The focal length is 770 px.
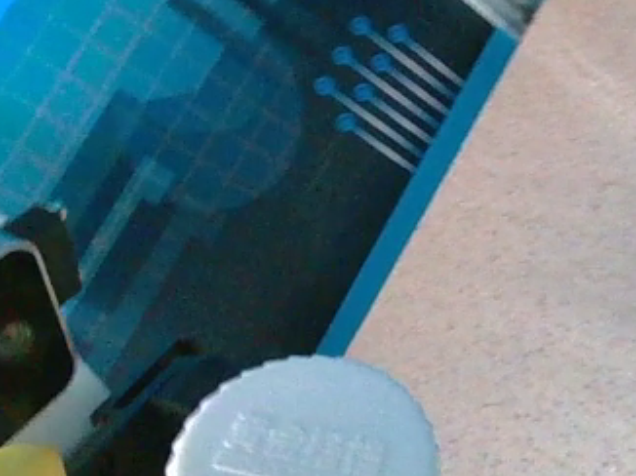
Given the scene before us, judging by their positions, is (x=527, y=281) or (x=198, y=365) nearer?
(x=198, y=365)

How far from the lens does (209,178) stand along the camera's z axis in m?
0.732

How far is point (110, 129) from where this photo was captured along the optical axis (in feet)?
2.273

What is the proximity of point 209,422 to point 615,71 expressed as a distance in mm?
559

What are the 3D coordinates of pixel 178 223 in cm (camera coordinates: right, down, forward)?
(-13.0, -1.5, 72.6)

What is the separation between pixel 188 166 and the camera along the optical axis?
72.3cm

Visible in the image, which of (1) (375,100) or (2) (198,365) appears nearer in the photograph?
(2) (198,365)

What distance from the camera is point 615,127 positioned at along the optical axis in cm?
55.7

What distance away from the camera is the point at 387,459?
0.369 ft

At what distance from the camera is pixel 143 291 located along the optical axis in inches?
28.38

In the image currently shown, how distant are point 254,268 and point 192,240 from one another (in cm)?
6.8

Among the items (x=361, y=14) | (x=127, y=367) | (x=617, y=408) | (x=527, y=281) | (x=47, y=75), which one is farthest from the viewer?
(x=361, y=14)

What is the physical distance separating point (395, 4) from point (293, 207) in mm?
237

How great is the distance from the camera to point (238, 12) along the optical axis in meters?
0.723

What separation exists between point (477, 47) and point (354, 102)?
163 millimetres

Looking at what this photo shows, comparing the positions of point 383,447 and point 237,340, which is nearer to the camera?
point 383,447

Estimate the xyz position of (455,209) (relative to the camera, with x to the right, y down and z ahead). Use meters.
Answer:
(0.125, -0.026, 0.689)

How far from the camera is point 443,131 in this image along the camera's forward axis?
80.1 centimetres

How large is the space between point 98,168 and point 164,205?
0.069 meters

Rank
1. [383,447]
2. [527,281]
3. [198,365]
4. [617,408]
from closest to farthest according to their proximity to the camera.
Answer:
[383,447] → [198,365] → [617,408] → [527,281]

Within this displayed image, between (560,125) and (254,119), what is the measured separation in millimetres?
290

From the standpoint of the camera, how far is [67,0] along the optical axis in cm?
66.8

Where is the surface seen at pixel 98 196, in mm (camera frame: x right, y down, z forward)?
(-197, -39, 696)
